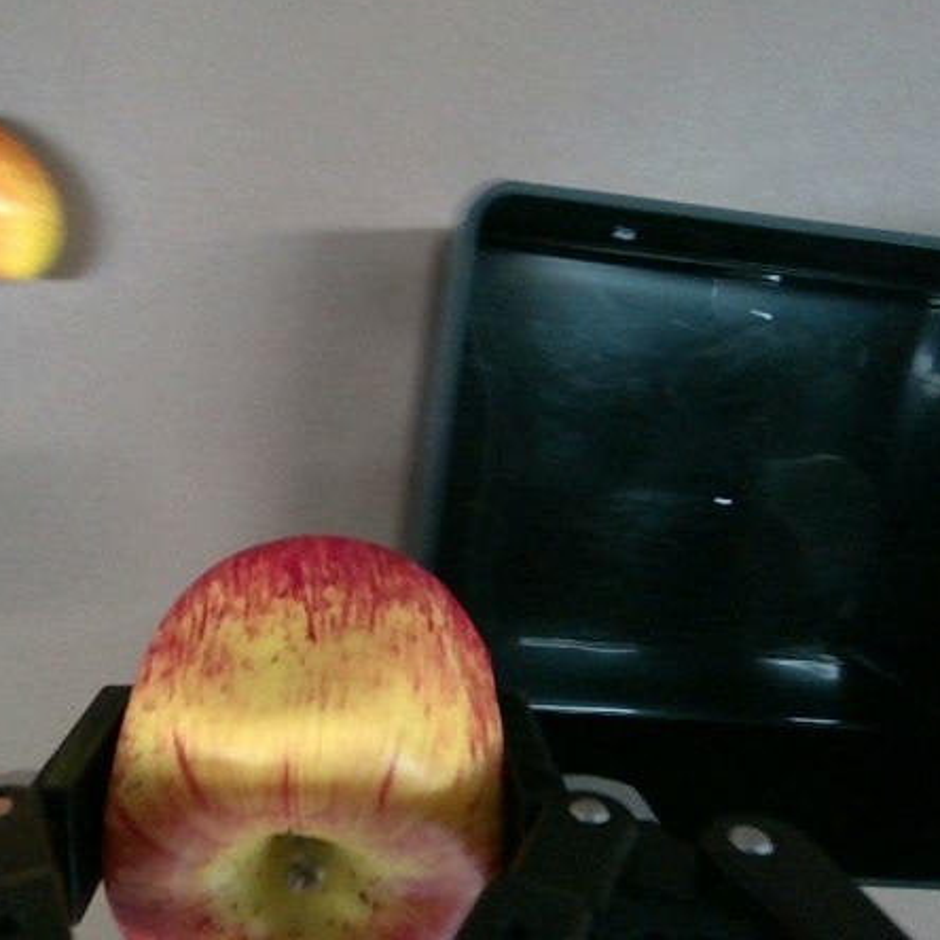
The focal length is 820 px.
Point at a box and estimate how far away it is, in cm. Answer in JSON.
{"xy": [725, 483], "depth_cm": 38.0}
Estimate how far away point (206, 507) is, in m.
0.368
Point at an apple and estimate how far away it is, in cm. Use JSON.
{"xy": [305, 790], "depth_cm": 11.3}
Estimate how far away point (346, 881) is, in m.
0.123
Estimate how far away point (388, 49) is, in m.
0.331
